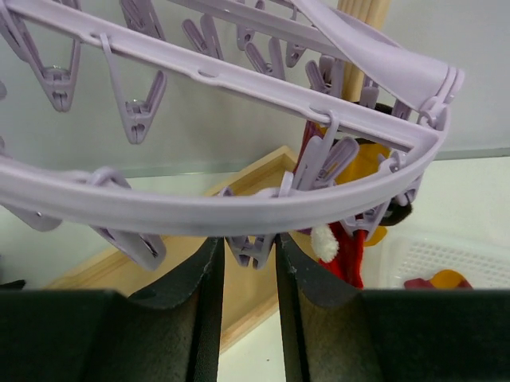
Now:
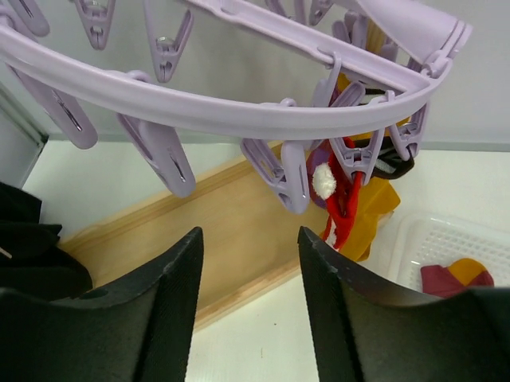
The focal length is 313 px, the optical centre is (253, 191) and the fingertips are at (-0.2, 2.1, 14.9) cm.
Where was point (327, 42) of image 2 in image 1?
[320, 99]
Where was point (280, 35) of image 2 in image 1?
[266, 95]
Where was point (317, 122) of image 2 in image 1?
[327, 207]
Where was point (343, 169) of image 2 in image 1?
[343, 227]
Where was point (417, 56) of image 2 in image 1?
[412, 103]
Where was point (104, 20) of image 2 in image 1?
[68, 84]
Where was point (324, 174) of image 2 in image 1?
[324, 235]
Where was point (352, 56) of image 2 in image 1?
[349, 112]
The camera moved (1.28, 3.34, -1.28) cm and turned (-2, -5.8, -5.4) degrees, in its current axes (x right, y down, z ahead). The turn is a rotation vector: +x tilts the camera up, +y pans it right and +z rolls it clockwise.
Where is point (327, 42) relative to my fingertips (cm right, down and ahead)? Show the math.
Match in image 1: (320, 99)
Lens distortion: small
Corrected for the turn = (320, 99) rotated by (2, 5.8, 5.4) degrees = (364, 93)
Disparity in y = 93 - 42 = 51 px
Pixels from centre = 93 - 191 = -98 px
Depth = (focal length × move down - pixels from centre × move ahead) / disparity = (313 × 3.34 - (-98) × (-1.28)) / 51 = (1045.42 - 125.44) / 51 = 919.98 / 51 = 18.0 cm
Right of the camera = (x - centre x) × depth / focal length = (327 - 253) × 18.0 / 313 = 4.3 cm
Down from the camera = (y - centre y) × depth / focal length = (42 - 191) × 18.0 / 313 = -8.6 cm
Offset = (right, down, depth) - fingertips = (4.3, -8.6, 18.0) - (-0.2, 2.1, 14.9) = (4.5, -10.7, 3.1) cm
Would closing now pinch that exact spot? no
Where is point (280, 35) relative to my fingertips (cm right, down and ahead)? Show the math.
Match in image 1: (266, 95)
Lens distortion: small
Corrected for the turn = (266, 95) rotated by (2, 5.8, 5.4) degrees = (308, 85)
Disparity in y = 85 - 35 = 50 px
Pixels from centre = 85 - 191 = -106 px
Depth = (focal length × move down - pixels from centre × move ahead) / disparity = (313 × 3.34 - (-106) × (-1.28)) / 50 = (1045.42 - 135.68) / 50 = 909.74 / 50 = 18.2 cm
Right of the camera = (x - centre x) × depth / focal length = (280 - 253) × 18.2 / 313 = 1.6 cm
Down from the camera = (y - centre y) × depth / focal length = (35 - 191) × 18.2 / 313 = -9.1 cm
Offset = (right, down, depth) - fingertips = (1.6, -9.1, 18.2) - (-0.2, 2.1, 14.9) = (1.8, -11.2, 3.3) cm
Would closing now pinch that exact spot? no
